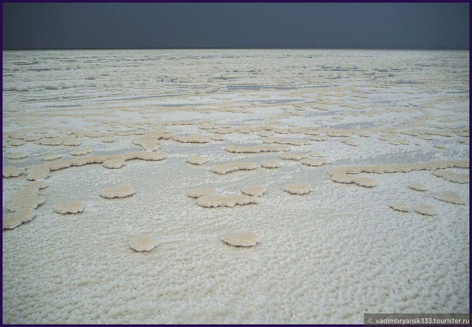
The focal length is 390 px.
What's the camera depth reading for the round salt formation located at column 234, row 167? Round it.
About 4.6 meters from the camera.
How long is the round salt formation located at column 234, row 167 at its longest point? Round it.
Roughly 0.5 meters at its longest.
Report the longest visible dimension of the white salt crust located at column 240, row 238. Round it.
It's 0.3 meters long.
Can you measure the white salt crust located at column 240, row 238 to the round salt formation located at column 234, row 167? Round it.
Best guess: 1.5 meters.
